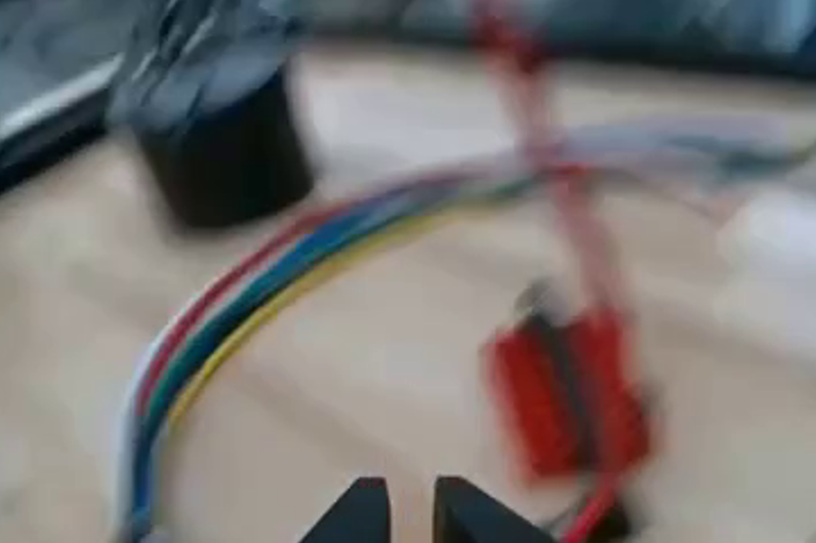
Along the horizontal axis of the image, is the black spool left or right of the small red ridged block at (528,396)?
left
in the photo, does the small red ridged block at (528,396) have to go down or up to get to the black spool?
up
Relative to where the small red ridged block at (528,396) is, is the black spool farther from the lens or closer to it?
farther
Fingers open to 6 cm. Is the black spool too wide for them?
yes
